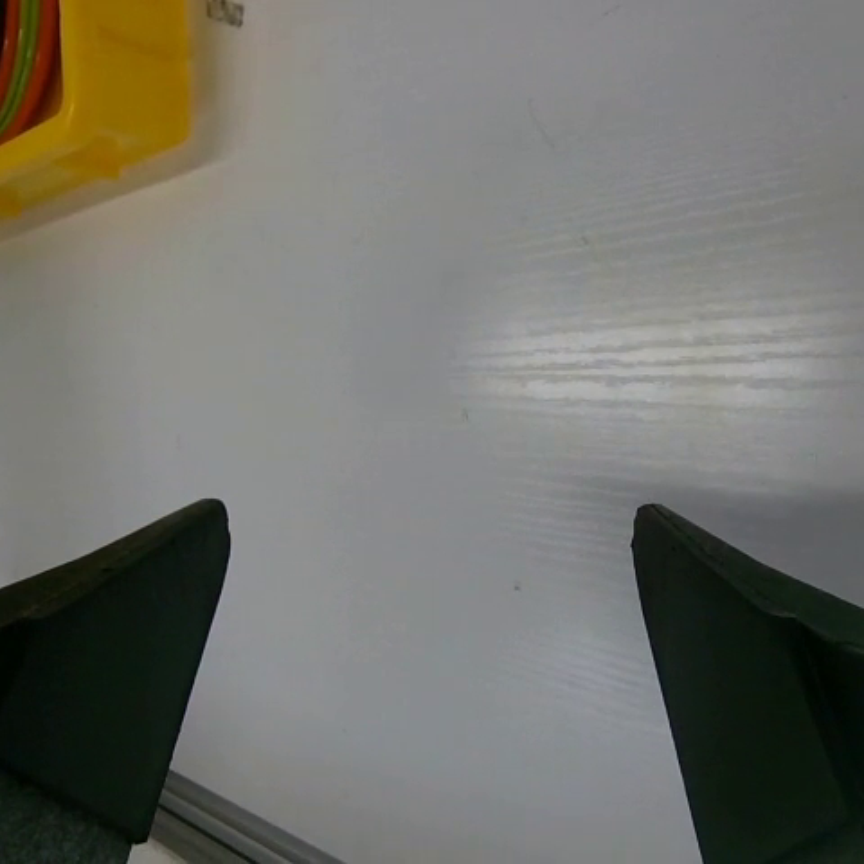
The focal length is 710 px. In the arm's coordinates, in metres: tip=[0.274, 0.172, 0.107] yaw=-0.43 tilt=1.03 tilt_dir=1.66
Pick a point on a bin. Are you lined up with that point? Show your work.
Bin: pixel (117, 108)
Spot straight below the gripper: (618, 483)
Error right in the image: about -0.215 m
Error up in the image: about 0.154 m
Image right, in the arm's axes = (cos(yaw), sin(yaw)) = (cos(-0.43), sin(-0.43)) = (0.909, -0.417)
Image up, in the arm's axes = (-sin(yaw), cos(yaw)) = (0.417, 0.909)
Move = error right * image right + error up * image up = -0.215 * (0.909, -0.417) + 0.154 * (0.417, 0.909) = (-0.131, 0.230) m
Target = tip + move = (0.274, 0.172) + (-0.131, 0.230) = (0.143, 0.402) m
Length of the move = sqrt((-0.131)^2 + 0.230^2) = 0.265 m
Lined up (within 0.02 m)? 0.265 >= 0.02, so no
